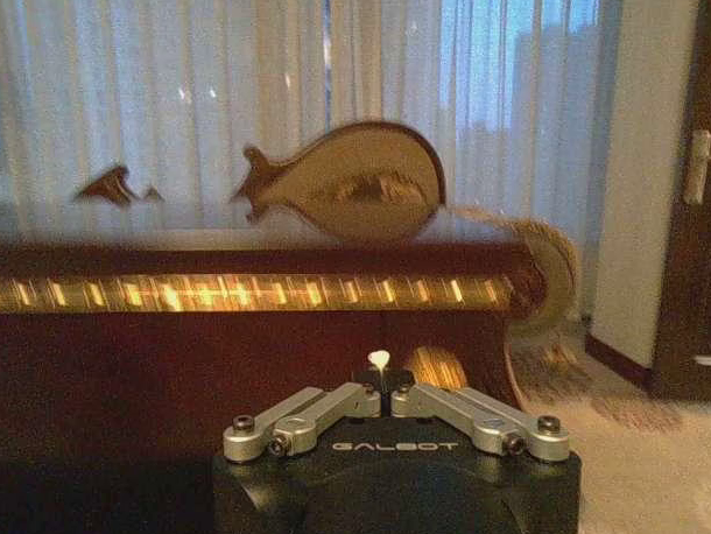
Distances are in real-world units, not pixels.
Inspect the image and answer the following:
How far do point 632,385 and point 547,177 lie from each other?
4.055ft

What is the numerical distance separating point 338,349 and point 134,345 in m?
0.134

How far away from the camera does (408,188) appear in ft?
5.583

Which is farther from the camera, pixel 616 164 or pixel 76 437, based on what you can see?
pixel 616 164

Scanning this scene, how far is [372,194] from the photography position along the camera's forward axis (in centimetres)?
167.9

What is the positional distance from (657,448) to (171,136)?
8.495 ft

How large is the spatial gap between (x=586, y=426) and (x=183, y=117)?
2.395 metres

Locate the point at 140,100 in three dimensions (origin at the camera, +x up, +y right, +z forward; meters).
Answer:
(0.897, -1.159, 2.456)

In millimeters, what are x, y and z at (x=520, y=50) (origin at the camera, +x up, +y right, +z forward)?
(1180, 900, 2475)

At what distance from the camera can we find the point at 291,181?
6.247ft

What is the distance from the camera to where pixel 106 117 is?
2.467 meters

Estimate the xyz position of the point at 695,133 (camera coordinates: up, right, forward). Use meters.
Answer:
(0.459, 1.167, 1.550)

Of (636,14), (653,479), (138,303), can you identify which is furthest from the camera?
(636,14)

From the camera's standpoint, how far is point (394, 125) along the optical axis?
1.923 metres

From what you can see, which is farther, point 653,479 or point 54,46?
point 54,46

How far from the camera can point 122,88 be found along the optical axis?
2.439 m

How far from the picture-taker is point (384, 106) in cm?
252.6

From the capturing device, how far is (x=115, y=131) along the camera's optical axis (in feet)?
8.145

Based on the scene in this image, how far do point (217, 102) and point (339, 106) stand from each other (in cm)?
66.3

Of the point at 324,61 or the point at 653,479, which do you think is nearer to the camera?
the point at 653,479

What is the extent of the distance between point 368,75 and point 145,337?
2.461m

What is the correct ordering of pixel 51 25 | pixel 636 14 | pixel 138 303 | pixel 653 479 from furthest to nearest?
pixel 51 25, pixel 636 14, pixel 653 479, pixel 138 303

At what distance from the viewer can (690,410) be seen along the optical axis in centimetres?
164.5
